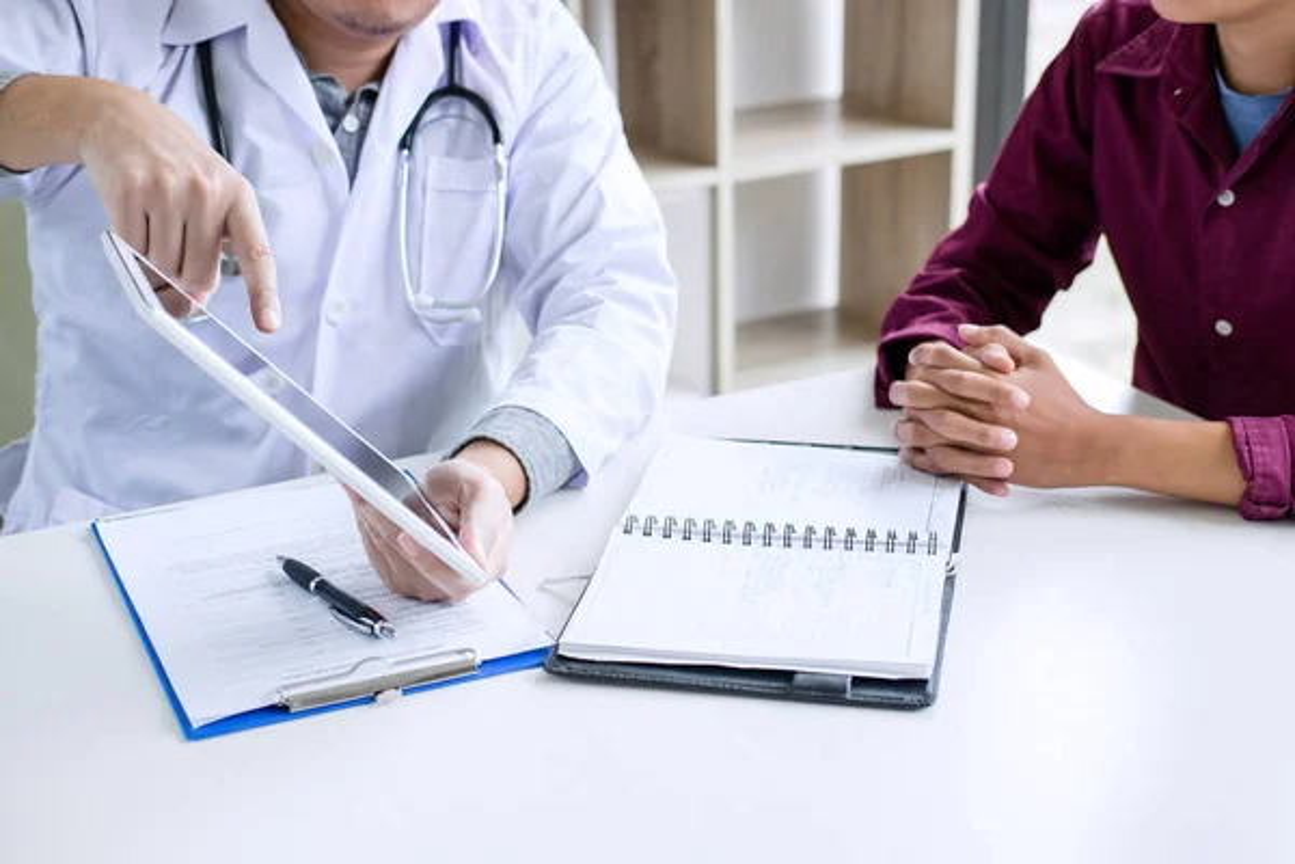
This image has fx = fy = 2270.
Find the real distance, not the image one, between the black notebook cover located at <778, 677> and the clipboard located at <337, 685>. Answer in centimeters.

23.9 centimeters.

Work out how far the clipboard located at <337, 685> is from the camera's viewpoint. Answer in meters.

1.232 meters.

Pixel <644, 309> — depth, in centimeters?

165.5 centimeters.

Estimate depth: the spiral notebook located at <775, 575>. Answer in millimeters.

1335 millimeters.

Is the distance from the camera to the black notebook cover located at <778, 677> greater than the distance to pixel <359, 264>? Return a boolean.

False

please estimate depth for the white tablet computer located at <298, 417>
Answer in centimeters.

123.6 centimeters.

